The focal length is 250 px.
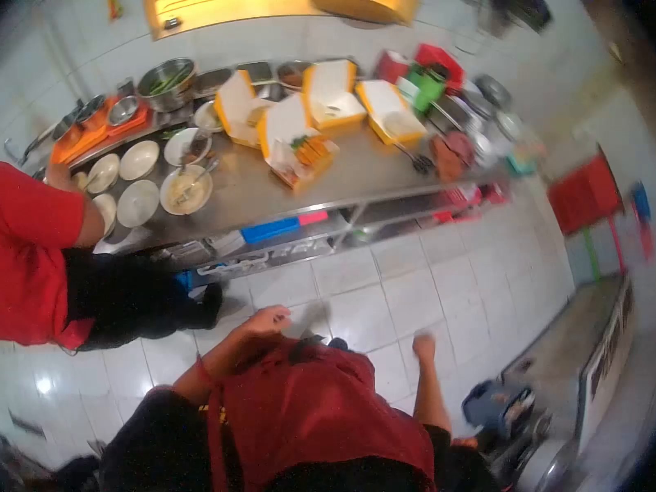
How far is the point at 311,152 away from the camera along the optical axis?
728 mm

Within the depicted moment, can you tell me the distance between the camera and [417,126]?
0.88 meters

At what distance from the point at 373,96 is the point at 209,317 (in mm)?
1349

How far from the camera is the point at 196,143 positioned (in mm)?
666

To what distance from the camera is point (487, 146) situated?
878 mm

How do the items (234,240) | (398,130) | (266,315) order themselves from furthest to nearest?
1. (234,240)
2. (398,130)
3. (266,315)

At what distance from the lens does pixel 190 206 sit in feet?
2.04

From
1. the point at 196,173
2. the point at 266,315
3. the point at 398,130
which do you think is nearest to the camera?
the point at 266,315

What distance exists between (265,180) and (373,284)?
1.04 meters

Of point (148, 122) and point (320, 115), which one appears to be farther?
point (320, 115)

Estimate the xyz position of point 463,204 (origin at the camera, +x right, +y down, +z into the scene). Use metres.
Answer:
(0.739, -0.227, 1.225)

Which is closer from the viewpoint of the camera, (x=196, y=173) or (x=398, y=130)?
(x=196, y=173)

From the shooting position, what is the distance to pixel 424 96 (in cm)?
85.5

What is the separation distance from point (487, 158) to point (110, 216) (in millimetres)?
1413

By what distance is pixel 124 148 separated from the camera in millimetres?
591

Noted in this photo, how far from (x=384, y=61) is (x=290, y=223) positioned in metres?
0.82

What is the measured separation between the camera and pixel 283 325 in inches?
24.47

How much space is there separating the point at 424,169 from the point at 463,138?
27.3 cm

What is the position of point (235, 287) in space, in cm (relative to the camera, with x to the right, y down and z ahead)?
(-53.3, 24.2, 138.3)

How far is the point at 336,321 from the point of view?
57.60 inches

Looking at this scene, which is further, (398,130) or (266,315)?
(398,130)

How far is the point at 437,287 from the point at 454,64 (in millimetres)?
1388

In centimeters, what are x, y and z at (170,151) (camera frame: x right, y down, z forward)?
(-48.5, -29.5, 63.5)
